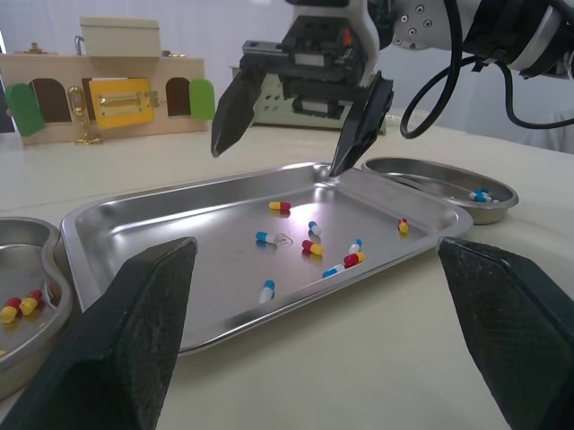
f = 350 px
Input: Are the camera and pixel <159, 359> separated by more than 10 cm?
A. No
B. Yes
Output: A
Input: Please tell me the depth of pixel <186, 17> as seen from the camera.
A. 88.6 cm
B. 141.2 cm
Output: A
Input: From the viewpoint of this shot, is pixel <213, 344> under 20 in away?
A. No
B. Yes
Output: B
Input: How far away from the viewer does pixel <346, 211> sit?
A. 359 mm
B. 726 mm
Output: A
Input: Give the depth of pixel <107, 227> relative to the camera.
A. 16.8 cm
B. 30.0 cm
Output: B
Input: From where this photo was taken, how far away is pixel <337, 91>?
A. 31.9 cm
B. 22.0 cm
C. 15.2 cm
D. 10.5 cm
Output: B
